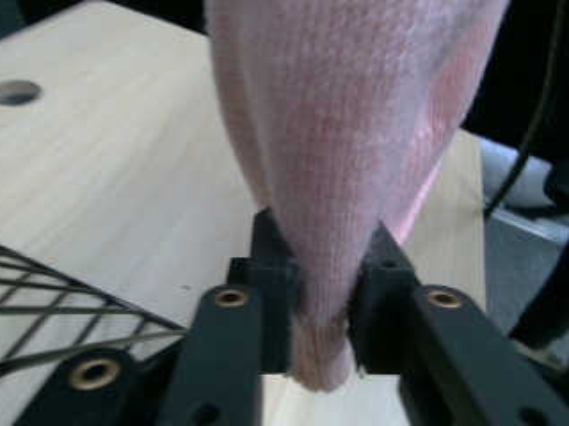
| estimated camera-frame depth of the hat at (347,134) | 3 in |
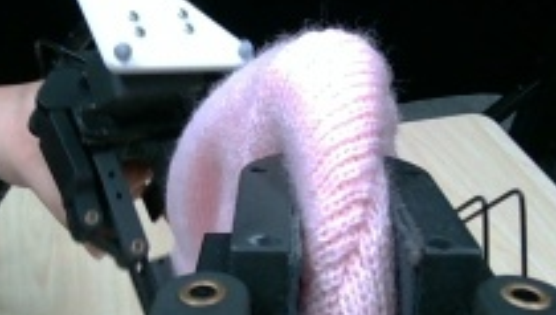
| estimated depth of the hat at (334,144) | 4 in |
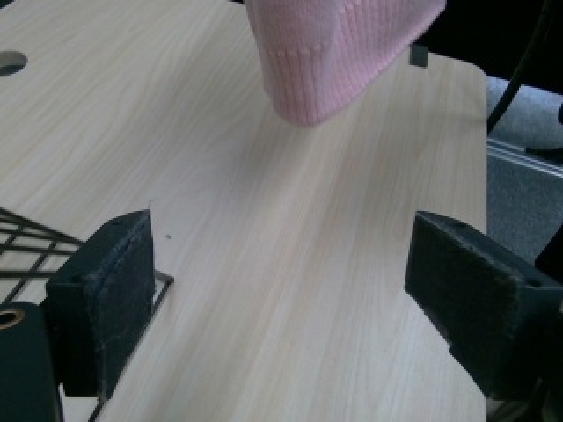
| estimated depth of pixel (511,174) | 51 in |
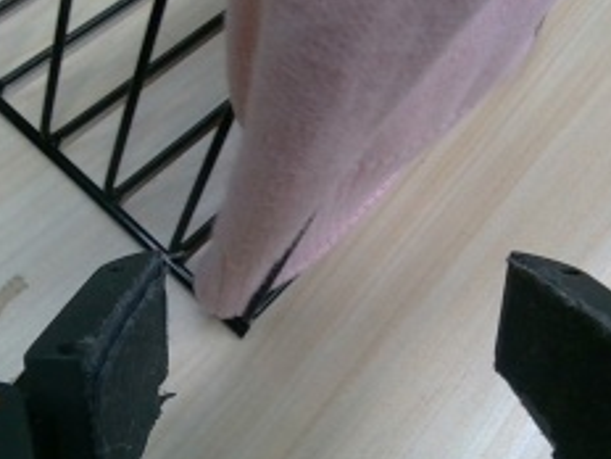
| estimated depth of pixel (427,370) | 7 in |
